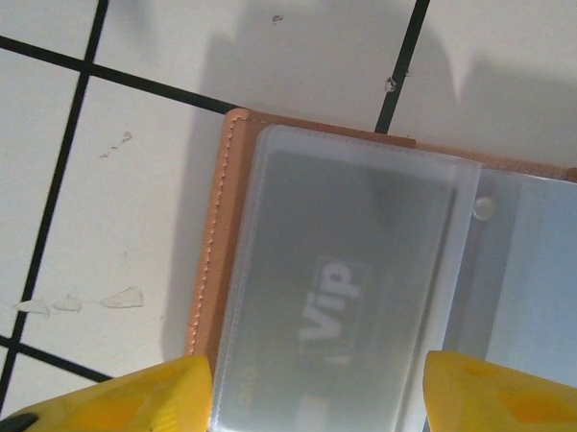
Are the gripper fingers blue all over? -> No, they're mostly yellow.
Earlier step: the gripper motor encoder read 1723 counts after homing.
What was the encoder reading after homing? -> 1723 counts
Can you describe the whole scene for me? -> An open brown card holder or wallet with stitched edges and clear plastic sleeves lies on a white tiled surface with dark grout lines. A greyish card-like item with pale "Vip" lettering shows through one sleeve. Two yellow gripper fingers reach in from the bottom of the frame.
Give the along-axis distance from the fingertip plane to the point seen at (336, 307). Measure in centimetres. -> 2.3
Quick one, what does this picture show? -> A wrist camera view of an open brown wallet-like holder with clear sleeves on white tiles, with yellow gripper fingers at the bottom edge.
